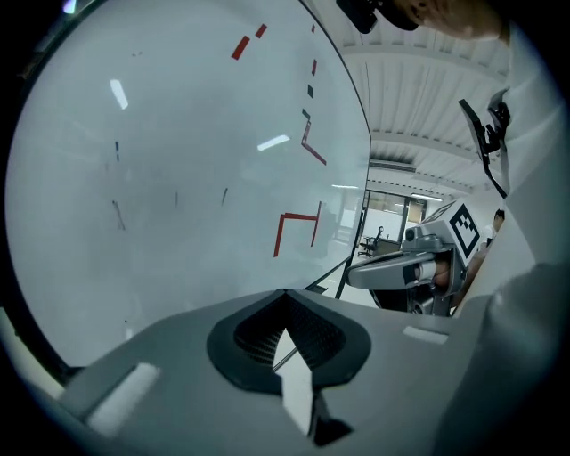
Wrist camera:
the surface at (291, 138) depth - 0.212 m.
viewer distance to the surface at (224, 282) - 0.172 m.
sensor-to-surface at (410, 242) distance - 0.158 m.
